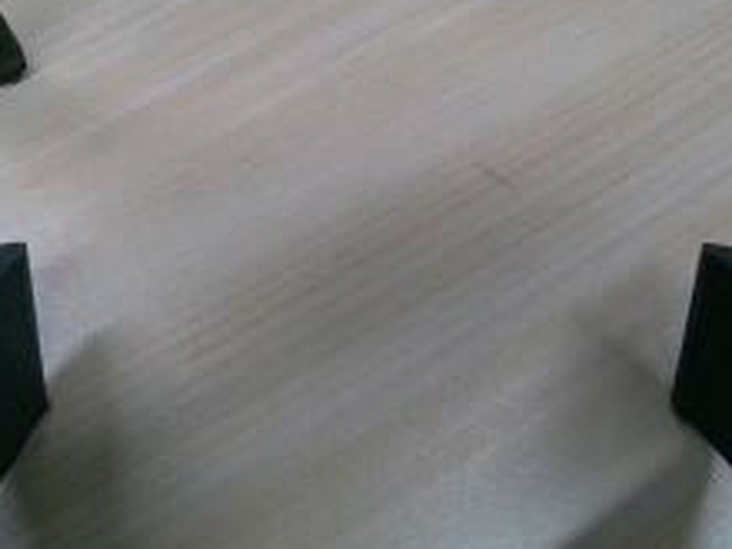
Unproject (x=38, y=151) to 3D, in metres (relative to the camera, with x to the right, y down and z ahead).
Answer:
(-0.067, -0.025, 0.141)

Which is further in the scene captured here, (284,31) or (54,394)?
(284,31)

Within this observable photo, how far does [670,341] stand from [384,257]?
5.4cm

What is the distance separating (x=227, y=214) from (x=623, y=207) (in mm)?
79

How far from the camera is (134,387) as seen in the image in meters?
0.124

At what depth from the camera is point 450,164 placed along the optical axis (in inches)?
5.91

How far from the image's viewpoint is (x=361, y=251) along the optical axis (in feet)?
0.459

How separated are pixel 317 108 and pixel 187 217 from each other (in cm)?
3.7

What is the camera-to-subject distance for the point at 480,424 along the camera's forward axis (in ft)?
0.423

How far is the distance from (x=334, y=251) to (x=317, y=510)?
47 millimetres

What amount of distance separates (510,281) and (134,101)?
8.6 centimetres

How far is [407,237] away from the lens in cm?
14.2

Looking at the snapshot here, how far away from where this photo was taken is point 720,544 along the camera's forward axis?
123 mm

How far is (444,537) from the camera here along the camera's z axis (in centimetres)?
12.1

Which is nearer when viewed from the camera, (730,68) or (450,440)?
(450,440)

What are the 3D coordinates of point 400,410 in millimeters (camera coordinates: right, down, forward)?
(6, 24, 128)

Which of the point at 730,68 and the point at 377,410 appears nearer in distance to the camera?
the point at 377,410

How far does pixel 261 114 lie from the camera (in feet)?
0.493

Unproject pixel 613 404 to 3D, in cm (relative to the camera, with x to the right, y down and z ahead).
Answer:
(4.3, 2.3, 13.3)

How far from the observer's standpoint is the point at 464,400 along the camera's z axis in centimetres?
13.0

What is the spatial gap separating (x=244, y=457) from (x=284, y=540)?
0.048 feet
